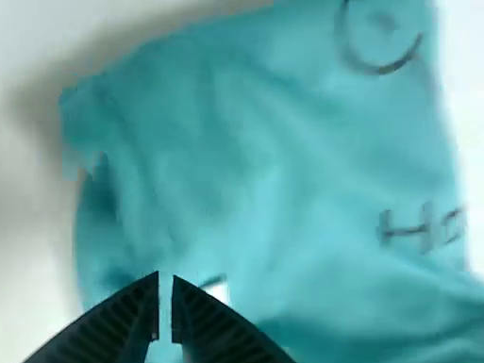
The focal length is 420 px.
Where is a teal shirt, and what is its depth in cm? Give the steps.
Location: (278, 188)
Endpoints: (76, 263), (461, 196)
Apparent size = sqrt((461 - 76)^2 + (263 - 196)^2) = 391 px
Physical size ≈ 15.7 cm
Distance from the camera = focal length * physical size / apparent size = 420 * 15.7 / 391 = 16.9 cm
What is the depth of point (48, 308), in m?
0.161
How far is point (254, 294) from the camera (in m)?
0.169
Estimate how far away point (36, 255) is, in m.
0.157
